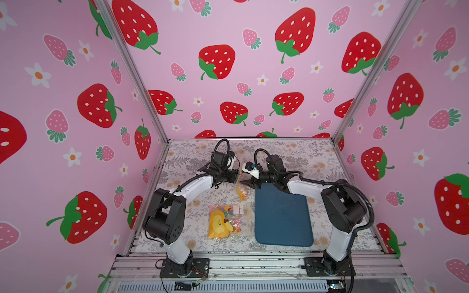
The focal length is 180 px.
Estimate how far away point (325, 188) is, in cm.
54.6
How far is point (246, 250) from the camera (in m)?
0.81
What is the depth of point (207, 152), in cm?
117.7
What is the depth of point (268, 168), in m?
0.77
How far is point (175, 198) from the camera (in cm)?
48.5
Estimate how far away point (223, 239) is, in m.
0.83
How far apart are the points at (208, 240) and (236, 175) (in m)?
0.33
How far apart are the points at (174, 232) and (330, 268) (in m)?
0.58
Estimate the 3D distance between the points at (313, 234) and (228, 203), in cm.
43.8
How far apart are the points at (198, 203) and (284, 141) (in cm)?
70.1
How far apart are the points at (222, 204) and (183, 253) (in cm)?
34.4
